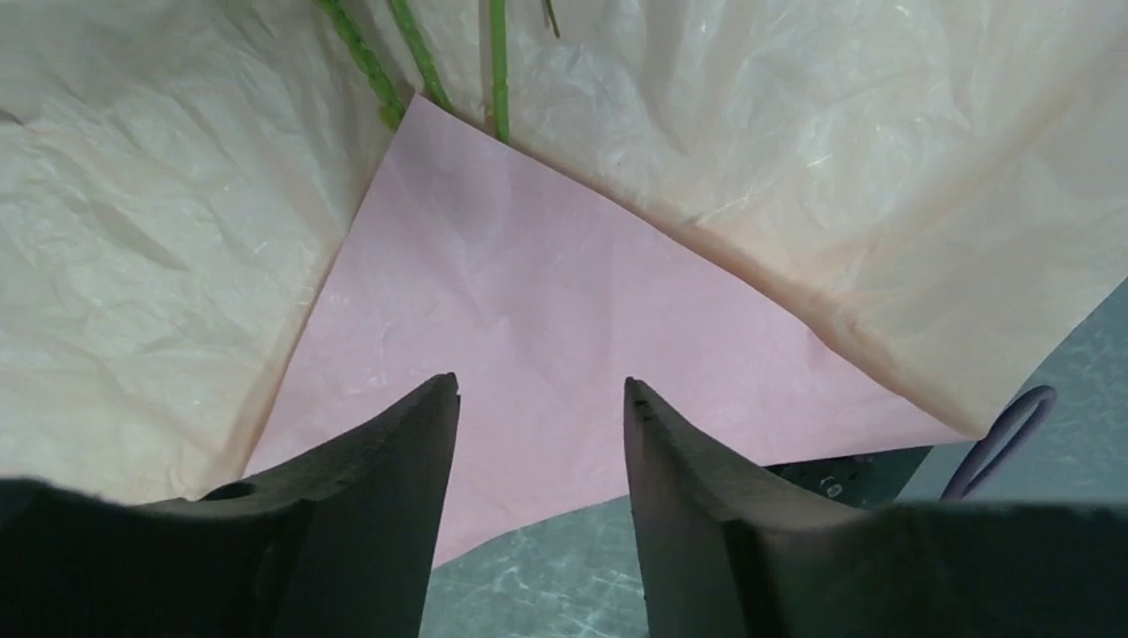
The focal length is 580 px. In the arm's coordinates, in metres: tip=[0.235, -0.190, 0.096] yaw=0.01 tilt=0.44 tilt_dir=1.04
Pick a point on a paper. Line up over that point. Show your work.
Paper: pixel (507, 285)
Going straight down, the gripper lands at: (494, 259)
Offset right in the picture ≈ 0.005 m
Offset up in the picture ≈ -0.012 m
Picture right, in the arm's axes = (cos(yaw), sin(yaw)) = (cos(0.01), sin(0.01)) = (1.000, 0.010)
Picture up, in the arm's axes = (-sin(yaw), cos(yaw)) = (-0.010, 1.000)
Move = offset right · picture right + offset up · picture up = 0.005 · (1.000, 0.010) + (-0.012) · (-0.010, 1.000) = (0.005, -0.012) m
Target = tip + move = (0.235, -0.190) + (0.005, -0.012) = (0.240, -0.202) m
Distance to move = √(0.005² + (-0.012)²) = 0.013 m
Lined up before the move (within 0.02 m)? 0.013 < 0.02, so yes
